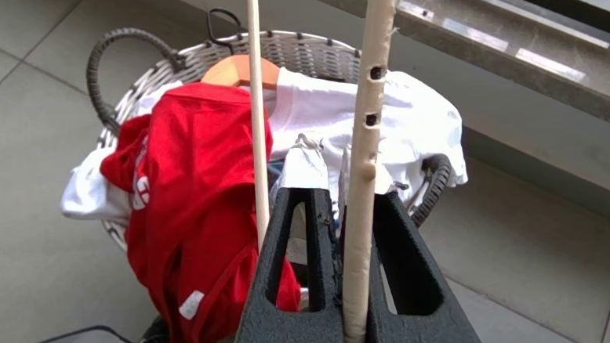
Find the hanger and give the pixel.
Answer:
[230,71]

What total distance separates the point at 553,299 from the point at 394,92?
496mm

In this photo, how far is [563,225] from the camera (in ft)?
2.925

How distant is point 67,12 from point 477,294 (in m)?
1.001

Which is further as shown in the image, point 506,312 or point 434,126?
point 506,312

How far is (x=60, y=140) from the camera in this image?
0.957 m

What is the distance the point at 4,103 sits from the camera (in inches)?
39.09

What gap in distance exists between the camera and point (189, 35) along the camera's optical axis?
1068 mm

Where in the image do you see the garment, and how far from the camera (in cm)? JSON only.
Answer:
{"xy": [186, 191], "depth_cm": 46.4}

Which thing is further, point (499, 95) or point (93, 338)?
point (499, 95)

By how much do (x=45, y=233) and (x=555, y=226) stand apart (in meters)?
0.883

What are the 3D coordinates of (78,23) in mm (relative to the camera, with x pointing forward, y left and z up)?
(1082, 485, 317)

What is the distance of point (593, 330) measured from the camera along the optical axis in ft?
2.679

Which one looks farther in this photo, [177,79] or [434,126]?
[177,79]

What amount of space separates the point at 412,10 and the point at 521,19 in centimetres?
15.5

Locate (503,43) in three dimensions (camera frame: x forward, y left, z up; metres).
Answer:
(0.726, -0.279, 0.180)

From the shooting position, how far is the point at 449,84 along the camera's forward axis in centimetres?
82.2

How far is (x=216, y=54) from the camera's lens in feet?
2.154

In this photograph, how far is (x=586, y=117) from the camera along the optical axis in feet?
2.429
